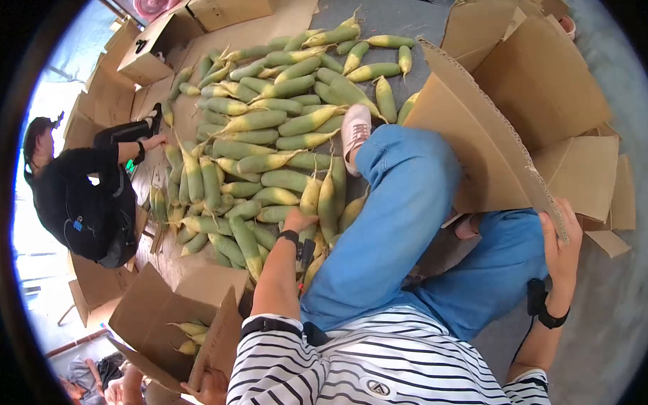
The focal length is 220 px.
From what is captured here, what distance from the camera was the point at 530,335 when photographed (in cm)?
19.0

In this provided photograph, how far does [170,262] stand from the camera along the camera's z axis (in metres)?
0.819

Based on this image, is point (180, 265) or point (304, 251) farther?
point (180, 265)

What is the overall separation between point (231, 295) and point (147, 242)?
0.786m

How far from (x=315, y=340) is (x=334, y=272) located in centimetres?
12.0

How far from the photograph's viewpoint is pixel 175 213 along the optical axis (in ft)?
2.457

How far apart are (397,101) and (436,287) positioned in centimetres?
66.2

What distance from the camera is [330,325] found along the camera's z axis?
0.332 meters

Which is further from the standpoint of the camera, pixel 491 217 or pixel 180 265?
pixel 180 265

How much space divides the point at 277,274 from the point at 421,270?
53.2 cm

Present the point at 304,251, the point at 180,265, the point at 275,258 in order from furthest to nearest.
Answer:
the point at 180,265 → the point at 304,251 → the point at 275,258

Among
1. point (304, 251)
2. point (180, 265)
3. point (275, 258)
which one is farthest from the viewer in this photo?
point (180, 265)

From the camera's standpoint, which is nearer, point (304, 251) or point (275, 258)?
point (275, 258)

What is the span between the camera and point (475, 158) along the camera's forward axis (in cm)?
35.0

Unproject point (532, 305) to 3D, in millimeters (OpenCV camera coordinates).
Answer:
(336, 165, 199)

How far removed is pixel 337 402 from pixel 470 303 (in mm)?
304

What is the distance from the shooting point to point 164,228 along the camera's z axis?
83.4cm

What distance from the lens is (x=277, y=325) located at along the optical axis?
23.5 cm

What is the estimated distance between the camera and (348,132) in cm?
65.3

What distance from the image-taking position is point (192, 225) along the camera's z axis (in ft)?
2.180

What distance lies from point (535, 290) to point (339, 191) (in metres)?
0.569

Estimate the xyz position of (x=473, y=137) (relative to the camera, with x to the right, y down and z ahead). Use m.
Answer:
(0.266, -0.122, 0.313)

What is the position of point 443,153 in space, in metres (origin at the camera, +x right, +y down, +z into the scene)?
(0.153, -0.067, 0.248)
